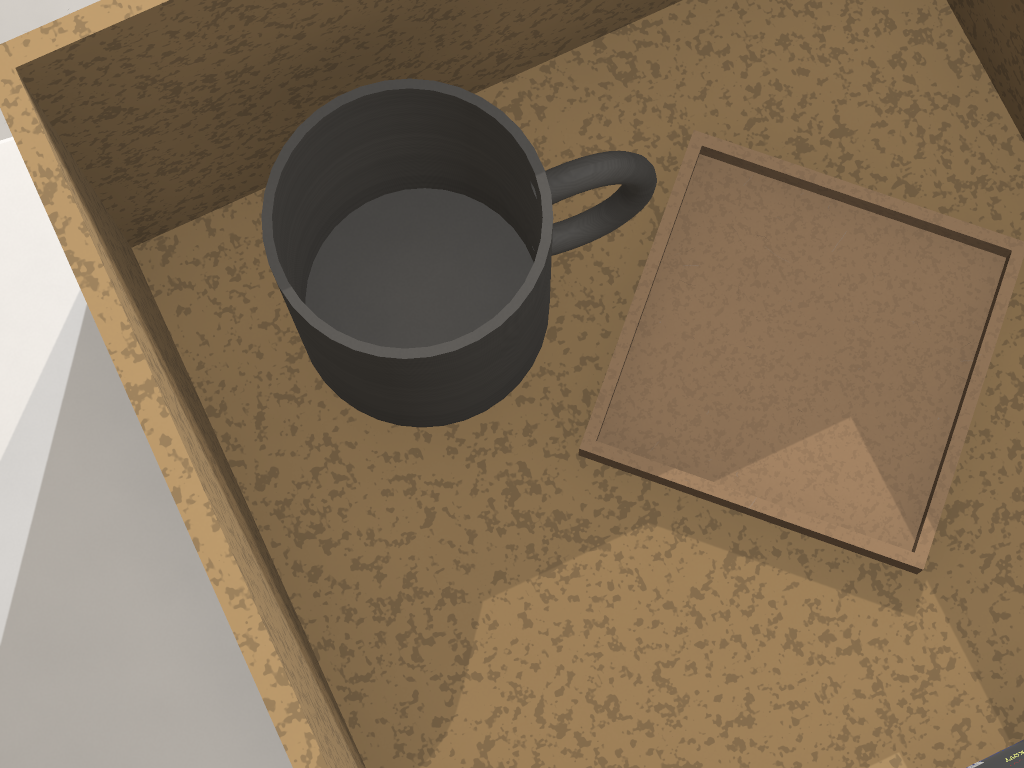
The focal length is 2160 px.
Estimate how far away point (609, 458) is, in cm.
68.9
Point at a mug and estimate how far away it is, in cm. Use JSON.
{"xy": [427, 245], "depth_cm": 71.2}
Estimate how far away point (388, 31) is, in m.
0.643
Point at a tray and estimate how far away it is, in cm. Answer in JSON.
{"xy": [805, 351], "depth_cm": 70.5}
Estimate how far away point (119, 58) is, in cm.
57.7
